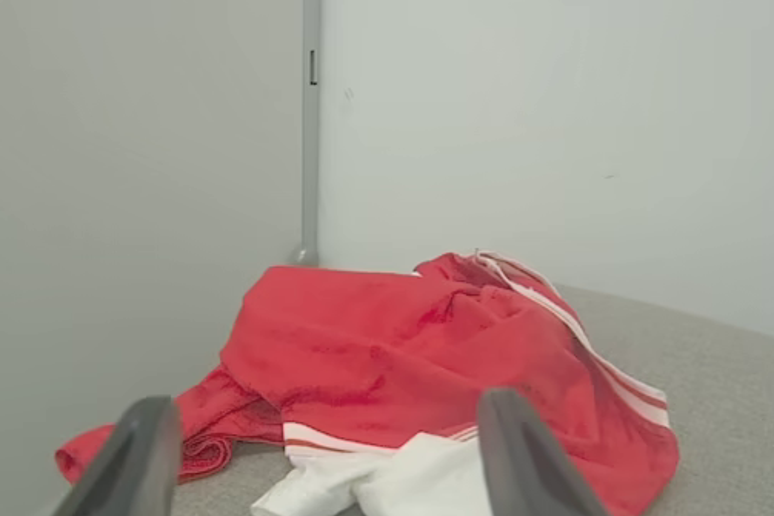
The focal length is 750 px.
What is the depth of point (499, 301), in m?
0.397
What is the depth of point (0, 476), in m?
0.646
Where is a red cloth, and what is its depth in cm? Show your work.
Pixel: (363, 356)
Endpoints: (220, 354), (666, 400)
Apparent size = √((666 − 220)² + (400 − 354)²) = 448 px
Actual size ≈ 21.5 cm
Distance from the camera = focal length × actual size ÷ apparent size = 750 × 21.5 ÷ 448 = 36.0 cm
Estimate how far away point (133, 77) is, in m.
0.641
